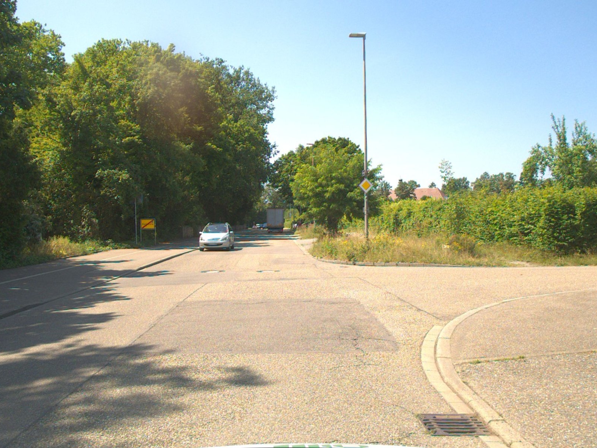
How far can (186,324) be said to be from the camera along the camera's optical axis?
29.4 ft

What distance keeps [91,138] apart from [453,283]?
2934 cm

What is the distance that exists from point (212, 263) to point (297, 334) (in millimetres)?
17026

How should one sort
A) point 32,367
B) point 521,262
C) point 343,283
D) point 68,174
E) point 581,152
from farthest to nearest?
point 68,174, point 581,152, point 521,262, point 343,283, point 32,367

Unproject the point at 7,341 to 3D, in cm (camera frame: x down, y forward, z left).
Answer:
(163, 873, 425)

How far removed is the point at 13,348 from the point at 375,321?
505 cm

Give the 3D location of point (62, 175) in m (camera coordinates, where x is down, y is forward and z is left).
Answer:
(-2.95, 38.41, 15.17)

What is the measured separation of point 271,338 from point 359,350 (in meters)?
1.22

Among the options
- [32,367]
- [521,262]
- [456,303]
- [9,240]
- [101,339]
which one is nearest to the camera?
[32,367]

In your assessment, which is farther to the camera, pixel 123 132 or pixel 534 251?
pixel 123 132

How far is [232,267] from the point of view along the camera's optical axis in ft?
72.5

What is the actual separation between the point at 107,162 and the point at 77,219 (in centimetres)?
388

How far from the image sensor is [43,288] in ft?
51.6

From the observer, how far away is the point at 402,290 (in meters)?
12.5

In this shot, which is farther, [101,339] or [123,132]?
[123,132]

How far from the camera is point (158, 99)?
41377 millimetres

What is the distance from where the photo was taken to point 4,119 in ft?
62.6

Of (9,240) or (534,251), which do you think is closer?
(534,251)

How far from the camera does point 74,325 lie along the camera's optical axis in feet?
31.6

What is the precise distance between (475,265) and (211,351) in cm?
1359

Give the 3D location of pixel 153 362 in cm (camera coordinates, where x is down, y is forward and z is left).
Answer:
(146, 665, 160)

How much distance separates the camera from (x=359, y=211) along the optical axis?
41.8 meters

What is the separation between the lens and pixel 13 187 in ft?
68.3
